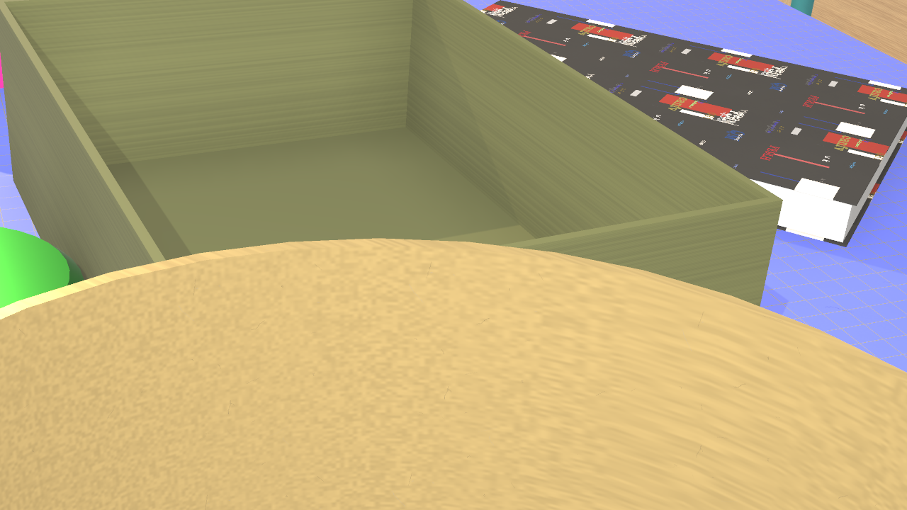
Query: Tell me the distance from the camera to the point at column 107, row 200. Answer in millimeters.
Result: 349
Query: Distance, the point at column 662, row 185 to the point at column 684, row 419 (millimeters)?
Result: 181
Query: Please tell me the depth of the point at column 20, row 242 as seen from the camera. Answer in millimeters.
Result: 399
Query: I need to know which is nearer the camera, the point at column 410, row 341 or the point at column 62, row 69.
Result: point at column 410, row 341
Query: Between the point at column 684, row 419 and the point at column 326, row 124, which is nearer the lens?
Result: point at column 684, row 419
Query: Check whether the distance from the camera to the point at column 662, row 185 exceeds 200mm. (Y/N)
Result: Y.
